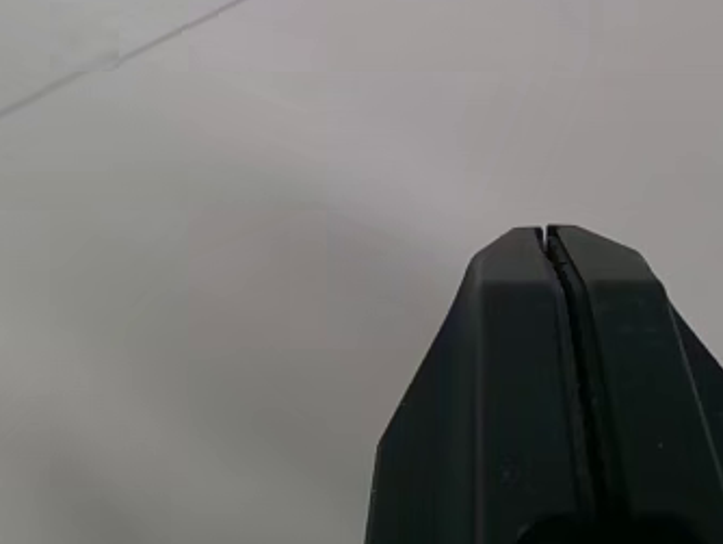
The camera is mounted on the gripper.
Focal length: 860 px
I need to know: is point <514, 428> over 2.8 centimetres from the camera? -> Yes
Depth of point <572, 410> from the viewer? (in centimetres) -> 6.4 centimetres
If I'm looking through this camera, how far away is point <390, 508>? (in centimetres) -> 6.4 centimetres
